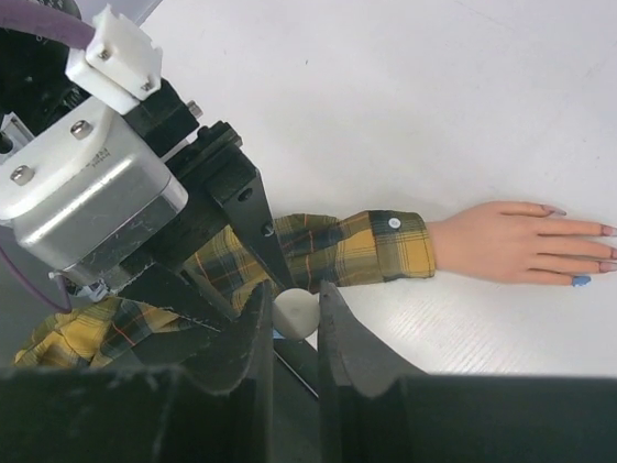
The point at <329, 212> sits 21 in from the camera.
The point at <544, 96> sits 19 in from the camera.
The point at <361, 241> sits 18 in from the camera.
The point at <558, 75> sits 19 in from the camera.
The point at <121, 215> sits 5 in from the camera.
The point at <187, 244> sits 8 in from the camera.
